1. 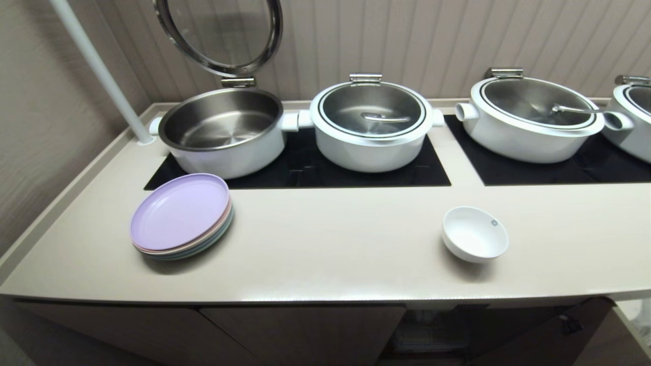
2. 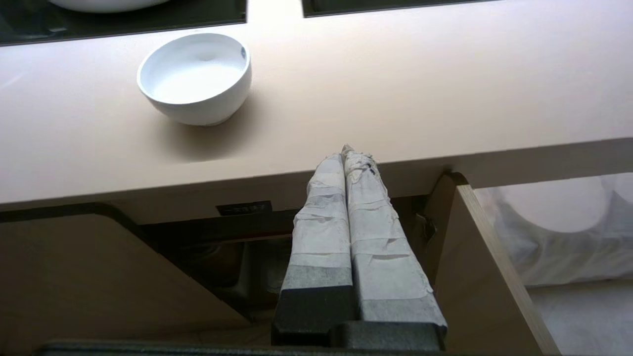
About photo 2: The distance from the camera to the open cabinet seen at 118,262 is 47.0 centimeters.
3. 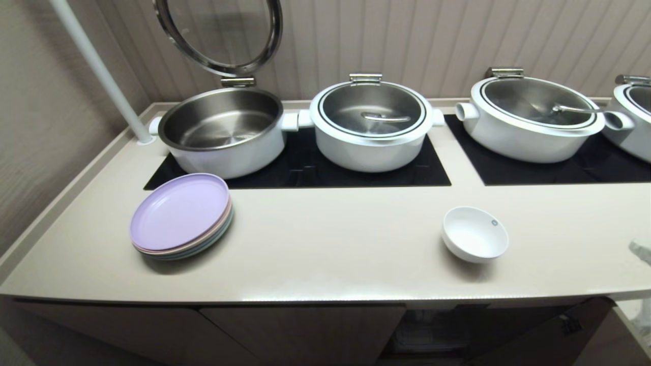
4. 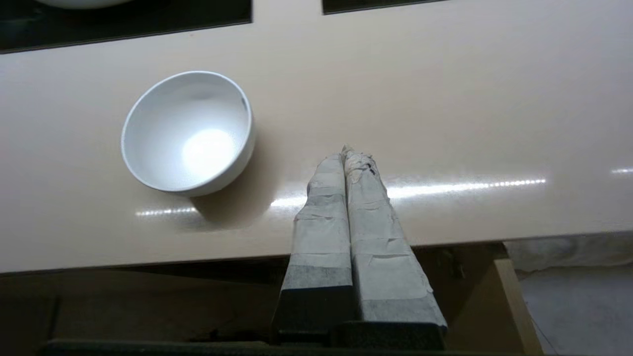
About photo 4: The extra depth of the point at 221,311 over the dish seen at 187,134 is 76.2 centimeters.
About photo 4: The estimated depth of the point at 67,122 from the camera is 36.2 centimeters.
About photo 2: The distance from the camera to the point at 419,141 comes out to 33.9 centimeters.
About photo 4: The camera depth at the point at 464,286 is 38.2 centimeters.
